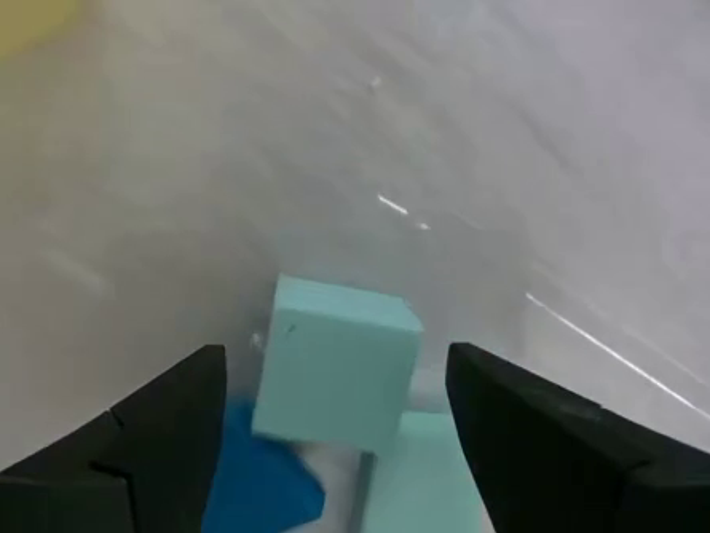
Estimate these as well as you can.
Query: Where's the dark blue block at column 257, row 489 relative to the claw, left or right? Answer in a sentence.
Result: The lateral correction needed for the dark blue block at column 257, row 489 is to the left.
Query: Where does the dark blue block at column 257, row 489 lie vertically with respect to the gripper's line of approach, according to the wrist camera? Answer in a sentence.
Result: The vertical component of the dark blue block at column 257, row 489's offset from the gripper axis, in the wrist image, is 1.3 inches down.
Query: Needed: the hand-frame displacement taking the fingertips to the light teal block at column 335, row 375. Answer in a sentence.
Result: Expressed in the hand's own frame, the displacement to the light teal block at column 335, row 375 is 0.1 inches left, 0.1 inches down and 0.1 inches forward.
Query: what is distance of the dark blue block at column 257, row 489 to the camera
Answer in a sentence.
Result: The distance between the lens and the dark blue block at column 257, row 489 is 4.8 inches.
